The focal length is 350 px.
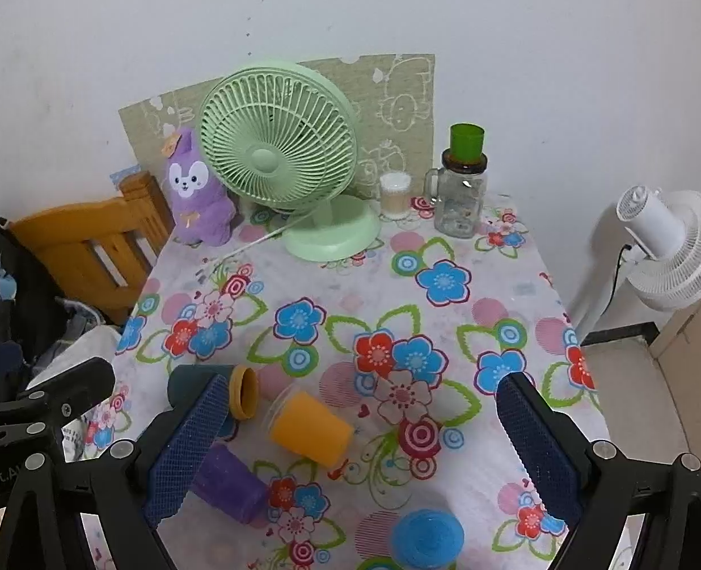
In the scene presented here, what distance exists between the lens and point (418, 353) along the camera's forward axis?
437 millimetres

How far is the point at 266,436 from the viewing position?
0.382 metres

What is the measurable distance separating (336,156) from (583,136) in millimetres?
542

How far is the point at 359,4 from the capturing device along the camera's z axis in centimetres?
41.5

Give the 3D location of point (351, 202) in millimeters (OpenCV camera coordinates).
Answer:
(1, -154, 640)

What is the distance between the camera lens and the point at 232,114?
35.1cm

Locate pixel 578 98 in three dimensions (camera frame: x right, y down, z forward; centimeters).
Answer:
(43.7, -35.9, 49.5)

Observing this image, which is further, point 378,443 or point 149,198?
point 149,198

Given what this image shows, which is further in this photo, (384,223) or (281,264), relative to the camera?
(384,223)

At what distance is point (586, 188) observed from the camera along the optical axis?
64.1 cm

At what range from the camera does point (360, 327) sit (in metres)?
0.475

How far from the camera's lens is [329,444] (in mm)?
322

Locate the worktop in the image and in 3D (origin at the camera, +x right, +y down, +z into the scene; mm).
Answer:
(484, 288), at (201, 6, 497)

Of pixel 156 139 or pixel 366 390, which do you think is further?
pixel 156 139

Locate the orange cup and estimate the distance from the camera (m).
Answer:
(311, 428), 0.327 m

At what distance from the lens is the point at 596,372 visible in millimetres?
1073

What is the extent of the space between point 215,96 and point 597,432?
617 mm

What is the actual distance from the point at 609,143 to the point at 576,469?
2.573 feet

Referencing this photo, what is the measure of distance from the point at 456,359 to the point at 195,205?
49.9cm
